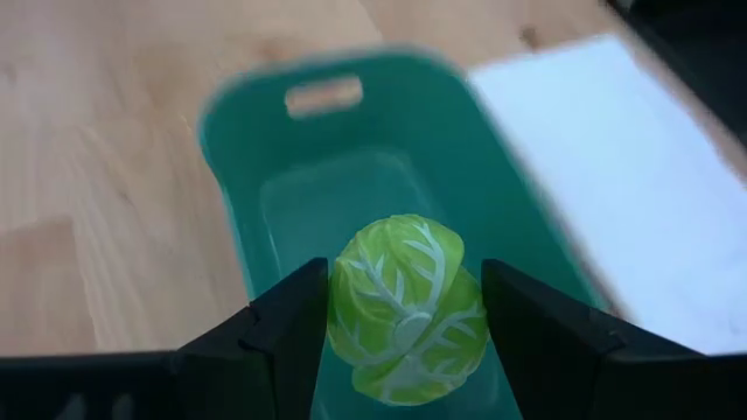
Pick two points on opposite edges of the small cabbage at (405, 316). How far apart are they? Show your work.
Actual span ~ 5.1 cm
Edge pixels: (371, 224), (435, 398)
Apparent span = sqrt((435 - 371)**2 + (398 - 224)**2) = 185 px
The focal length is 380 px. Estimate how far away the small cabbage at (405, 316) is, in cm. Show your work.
Depth = focal length * actual span / apparent span = 380 * 5.1 / 185 = 10.5 cm
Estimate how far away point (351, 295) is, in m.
0.099
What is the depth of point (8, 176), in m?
0.168
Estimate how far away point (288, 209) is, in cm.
17.6
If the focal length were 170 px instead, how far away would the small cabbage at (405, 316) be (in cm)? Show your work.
Depth = focal length * actual span / apparent span = 170 * 5.1 / 185 = 4.7 cm
